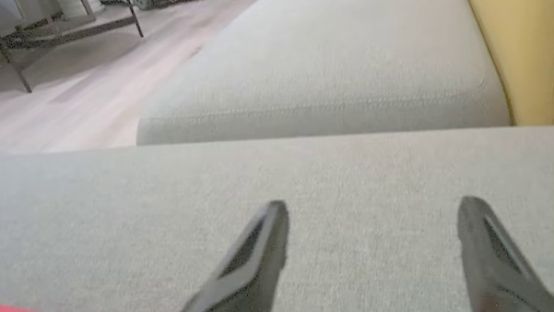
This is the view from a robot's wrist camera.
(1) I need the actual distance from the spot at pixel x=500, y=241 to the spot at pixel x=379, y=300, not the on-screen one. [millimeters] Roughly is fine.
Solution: The estimated distance from the spot at pixel x=379, y=300 to the spot at pixel x=500, y=241 is 183mm.
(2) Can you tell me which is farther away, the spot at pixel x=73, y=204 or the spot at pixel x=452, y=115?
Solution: Of the spot at pixel x=73, y=204 and the spot at pixel x=452, y=115, the one with the larger depth is the spot at pixel x=452, y=115.
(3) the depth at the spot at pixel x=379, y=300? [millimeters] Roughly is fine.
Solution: In this image, the depth of the spot at pixel x=379, y=300 is roughly 256mm.
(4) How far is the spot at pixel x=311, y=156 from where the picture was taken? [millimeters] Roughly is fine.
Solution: The scene depth at the spot at pixel x=311, y=156 is 432mm.
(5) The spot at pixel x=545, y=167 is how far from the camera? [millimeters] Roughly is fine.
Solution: The spot at pixel x=545, y=167 appears at a camera distance of 331mm.
